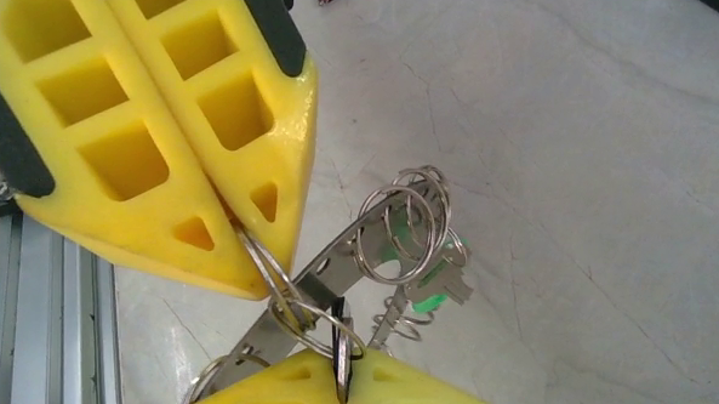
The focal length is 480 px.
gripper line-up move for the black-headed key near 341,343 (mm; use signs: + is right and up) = +0, +10
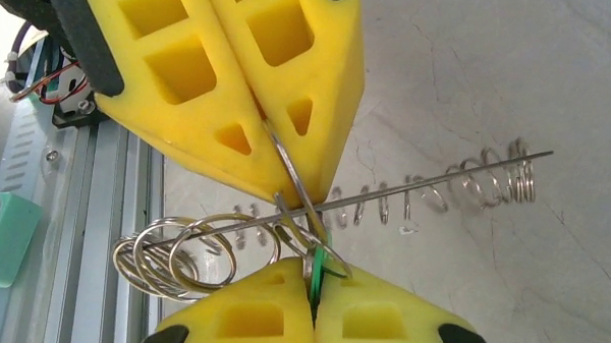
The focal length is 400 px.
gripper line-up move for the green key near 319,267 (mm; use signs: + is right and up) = +1, +11
